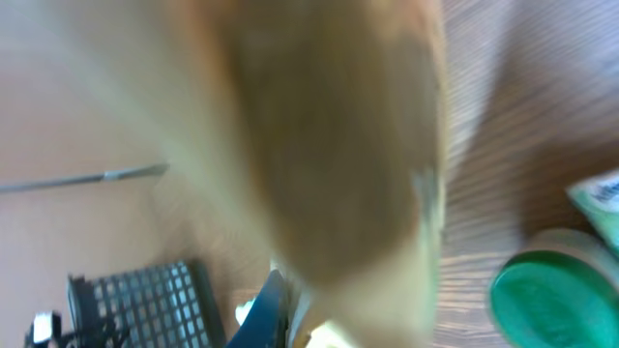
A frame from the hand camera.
Prompt: Distance to pixel (221, 247) exceeds distance to pixel (469, 272) by how much?
Response: Approximately 41.9 cm

Prompt: Distance to pixel (47, 229) exceeds distance to pixel (238, 255) by how much?
Response: Approximately 30.3 cm

Prompt: Quick one: depth of pixel (492, 104)?
Response: Approximately 26.3 cm

Prompt: Pixel (221, 247) from pixel (492, 104), distance?
Response: Approximately 61.8 cm

Prompt: I'd like the distance from the camera to pixel (454, 56).
Response: Approximately 28.1 cm

